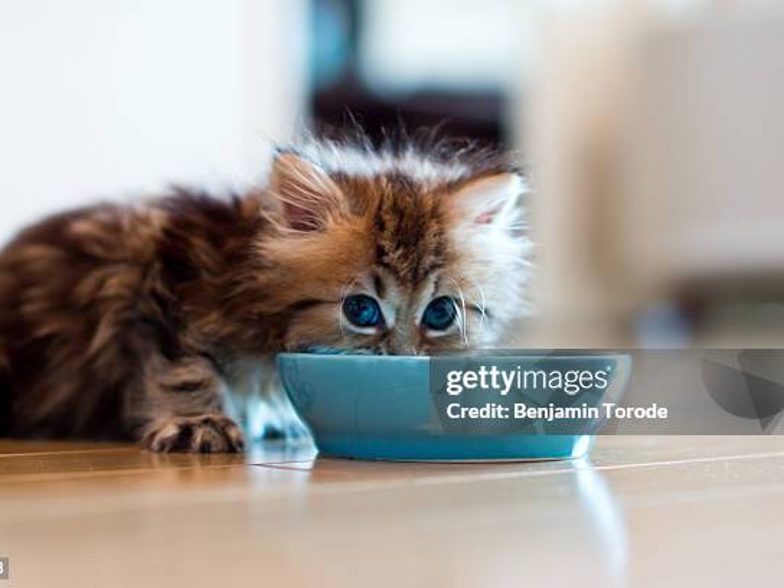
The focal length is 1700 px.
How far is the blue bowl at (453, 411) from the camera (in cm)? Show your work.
Edge pixels: (282, 383), (628, 383)
Physical size ≈ 12.0 cm
Apparent size = 628 − 282 = 346 px
Depth = focal length × physical size ÷ apparent size = 1700 × 12.0 ÷ 346 = 59.0 cm
